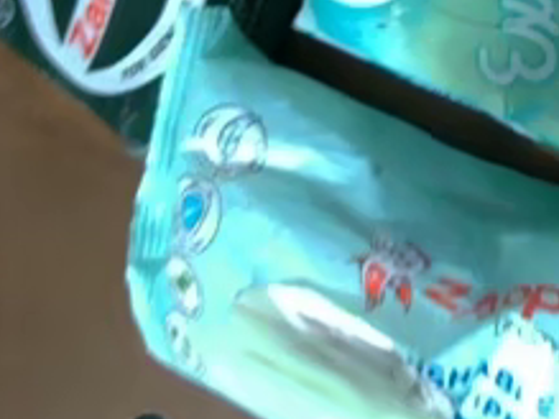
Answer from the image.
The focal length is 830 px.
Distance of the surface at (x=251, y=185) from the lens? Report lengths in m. 0.152m
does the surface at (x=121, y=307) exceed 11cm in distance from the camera yes
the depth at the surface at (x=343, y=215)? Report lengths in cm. 14.4cm
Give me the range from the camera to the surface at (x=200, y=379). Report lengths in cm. 16.7cm
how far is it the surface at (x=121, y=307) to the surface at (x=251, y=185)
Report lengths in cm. 8.8cm
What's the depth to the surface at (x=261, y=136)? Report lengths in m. 0.153m
